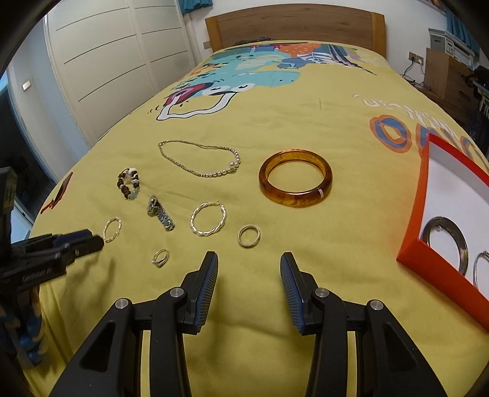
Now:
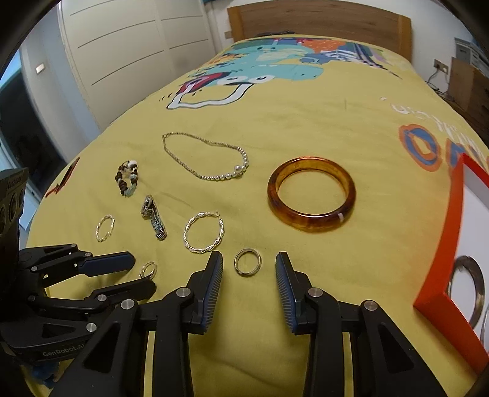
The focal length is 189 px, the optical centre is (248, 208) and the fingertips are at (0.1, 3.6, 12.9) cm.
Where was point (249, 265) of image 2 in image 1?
[250, 239]
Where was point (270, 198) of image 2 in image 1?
[262, 184]
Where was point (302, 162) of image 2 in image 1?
[285, 154]
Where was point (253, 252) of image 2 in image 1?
[253, 228]
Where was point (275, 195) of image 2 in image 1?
[266, 181]
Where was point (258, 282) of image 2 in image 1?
[260, 251]
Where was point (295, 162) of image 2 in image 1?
[280, 155]
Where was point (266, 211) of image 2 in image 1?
[260, 195]
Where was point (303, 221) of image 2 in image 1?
[291, 199]
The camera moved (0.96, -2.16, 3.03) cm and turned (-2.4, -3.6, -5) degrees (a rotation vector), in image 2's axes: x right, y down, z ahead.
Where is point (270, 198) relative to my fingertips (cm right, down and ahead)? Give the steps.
Match in image 1: (262, 184)
Lens distortion: small
Corrected for the turn = (262, 184) rotated by (2.4, 3.6, 5) degrees = (277, 178)
Parallax in y = 178 − 198 = -20 px
Pixels from centre = 178 − 208 = -30 px
Depth = (focal length × move down − pixels from centre × move ahead) / parallax = (189 × (-2.16) − (-30) × 3.03) / (-20) = (-408.24 − (-90.9)) / (-20) = -317.34 / (-20) = 15.9 cm
Right of the camera = (x − centre x) × depth / focal length = (270 − 248) × 15.9 / 189 = 1.9 cm
Down from the camera = (y − centre y) × depth / focal length = (198 − 208) × 15.9 / 189 = -0.8 cm
From the fingertips = (right, down, depth) − fingertips = (1.9, -0.8, 15.9) − (0.1, 3.6, 12.9) = (1.8, -4.4, 3.0) cm
If I closed now, would that point be between the fingertips? no
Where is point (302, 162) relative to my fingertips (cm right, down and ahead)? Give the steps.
Match in image 1: (285, 154)
Lens distortion: small
Corrected for the turn = (285, 154) rotated by (2.4, 3.6, 5) degrees = (303, 149)
Parallax in y = 149 − 162 = -13 px
Pixels from centre = 149 − 208 = -59 px
Depth = (focal length × move down − pixels from centre × move ahead) / parallax = (189 × (-2.16) − (-59) × 3.03) / (-13) = (-408.24 − (-178.77)) / (-13) = -229.47 / (-13) = 17.7 cm
Right of the camera ≈ 5.3 cm
Down from the camera ≈ -4.6 cm
From the fingertips = (right, down, depth) − fingertips = (5.3, -4.6, 17.7) − (0.1, 3.6, 12.9) = (5.2, -8.2, 4.8) cm
If I closed now, would that point be between the fingertips? no
